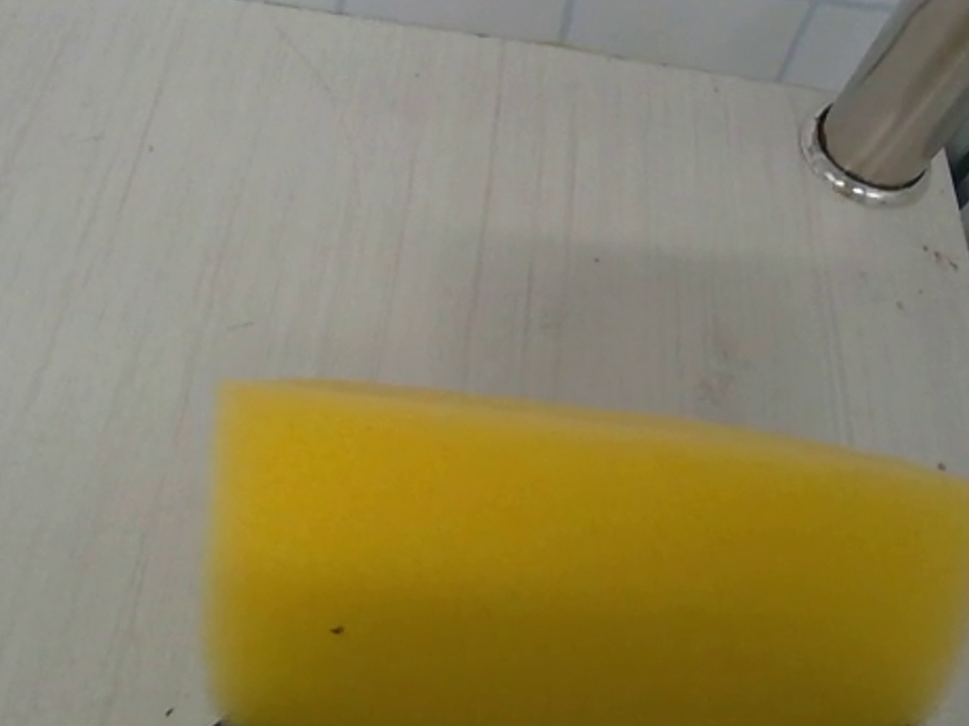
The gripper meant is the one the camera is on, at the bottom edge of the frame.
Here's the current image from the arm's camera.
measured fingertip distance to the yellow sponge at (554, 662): 18 millimeters.
